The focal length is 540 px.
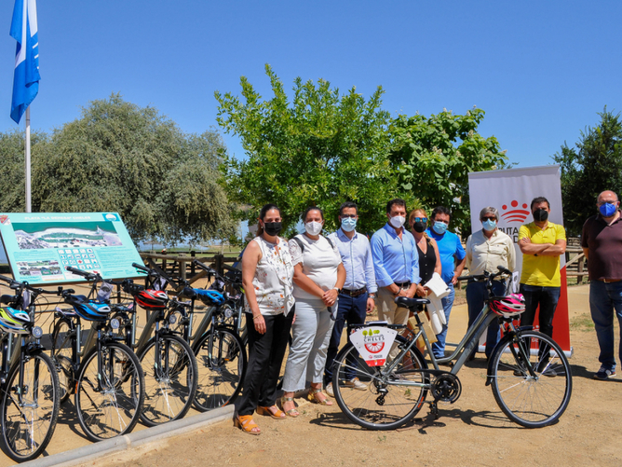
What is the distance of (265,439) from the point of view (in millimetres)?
4243

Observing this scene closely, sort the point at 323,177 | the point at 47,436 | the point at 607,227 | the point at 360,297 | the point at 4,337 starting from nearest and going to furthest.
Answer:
1. the point at 47,436
2. the point at 4,337
3. the point at 360,297
4. the point at 607,227
5. the point at 323,177

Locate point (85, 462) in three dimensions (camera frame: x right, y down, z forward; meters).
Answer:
(-1.53, 1.55, 3.57)

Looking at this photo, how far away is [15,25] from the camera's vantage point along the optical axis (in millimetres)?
9075

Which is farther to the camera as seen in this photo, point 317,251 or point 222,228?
point 222,228

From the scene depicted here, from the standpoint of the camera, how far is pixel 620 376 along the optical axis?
6475 mm

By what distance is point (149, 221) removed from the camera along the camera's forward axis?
2102 centimetres

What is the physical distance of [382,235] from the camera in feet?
18.5

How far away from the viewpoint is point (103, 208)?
1957cm

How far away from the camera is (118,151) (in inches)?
821

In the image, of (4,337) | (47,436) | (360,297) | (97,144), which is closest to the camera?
(47,436)

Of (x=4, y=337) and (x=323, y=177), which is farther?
(x=323, y=177)

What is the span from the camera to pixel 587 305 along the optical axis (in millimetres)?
11958

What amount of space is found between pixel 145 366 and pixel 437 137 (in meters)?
6.82

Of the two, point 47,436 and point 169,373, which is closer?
point 47,436

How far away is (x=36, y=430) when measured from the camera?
3.85 meters

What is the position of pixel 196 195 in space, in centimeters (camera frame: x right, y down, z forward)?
(-462, -155, 2156)

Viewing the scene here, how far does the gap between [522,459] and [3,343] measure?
4228mm

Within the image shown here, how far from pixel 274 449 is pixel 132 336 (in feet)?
4.94

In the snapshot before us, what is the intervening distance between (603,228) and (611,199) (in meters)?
0.34

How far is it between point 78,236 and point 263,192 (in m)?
2.75

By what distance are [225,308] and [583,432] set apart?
3.24m

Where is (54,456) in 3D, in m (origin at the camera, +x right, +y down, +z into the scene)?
(-1.71, 1.48, 3.51)
